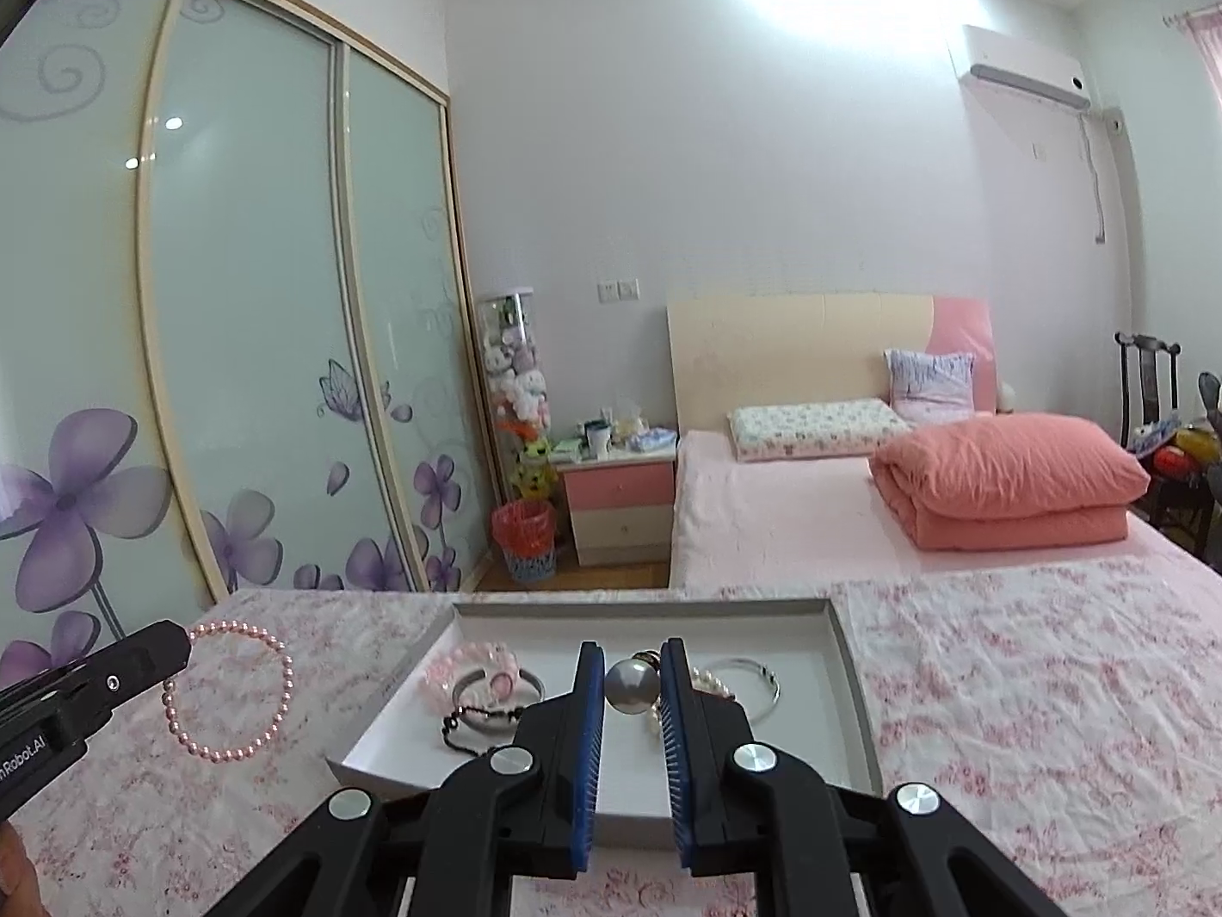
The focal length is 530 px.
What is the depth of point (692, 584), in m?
1.150
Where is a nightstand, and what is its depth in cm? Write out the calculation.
Position in the image: (621, 498)
Endpoints: (615, 449), (625, 562)
Apparent size = √((625 - 615)² + (562 - 449)²) = 113 px
Physical size ≈ 46.9 cm
Depth = focal length × physical size / apparent size = 530 × 46.9 / 113 = 220.0 cm
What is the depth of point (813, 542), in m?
1.241
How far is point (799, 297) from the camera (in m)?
2.015
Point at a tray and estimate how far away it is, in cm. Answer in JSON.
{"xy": [391, 752], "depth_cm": 32.8}
